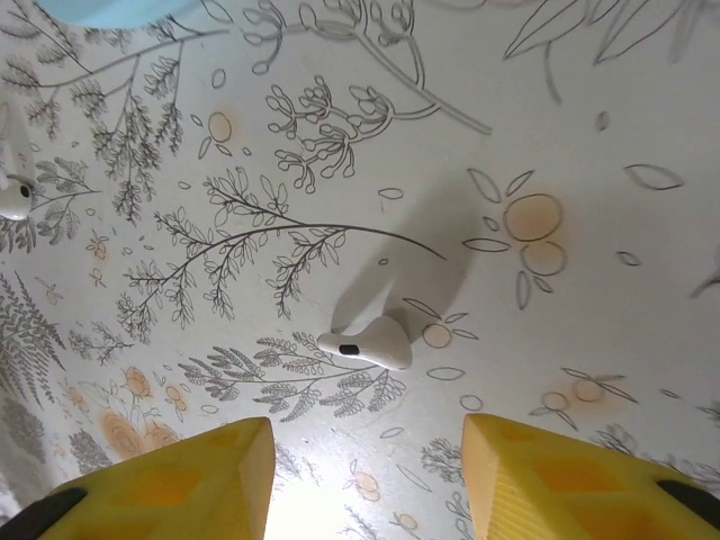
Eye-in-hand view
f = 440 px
Measured from the camera, is the earbud seen at (371, 341) farther than point (596, 244)?
Answer:
yes
How far does the camera sit from point (321, 417) in inches? Tell me briefly.
Answer:
6.3 in, roughly.
From where the camera is, is point (237, 36) the more distant one compared to point (156, 456)?
Answer:
yes
What's the distance between point (480, 300) and the earbud seen at (371, 341) in inches? Tell me briefly.
Answer:
About 1.2 in.
Give me the range from the camera to point (480, 300). Report lengths in inches. Answer in a sentence.
Answer:
I'd say 4.5 in.
